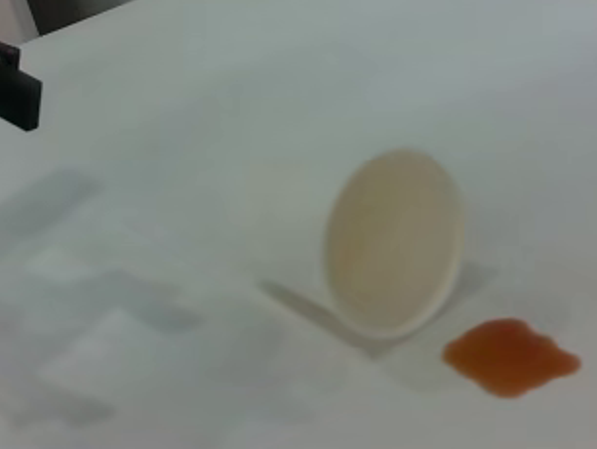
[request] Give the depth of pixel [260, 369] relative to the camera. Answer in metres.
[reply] approx. 0.474 metres
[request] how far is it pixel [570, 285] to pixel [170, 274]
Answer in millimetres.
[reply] approx. 183 millimetres
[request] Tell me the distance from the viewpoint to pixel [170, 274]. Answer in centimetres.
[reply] approx. 55.2 centimetres
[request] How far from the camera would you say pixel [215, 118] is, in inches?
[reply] approx. 27.7 inches
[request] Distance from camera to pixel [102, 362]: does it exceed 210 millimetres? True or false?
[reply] true
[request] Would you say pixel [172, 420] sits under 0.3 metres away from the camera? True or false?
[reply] false
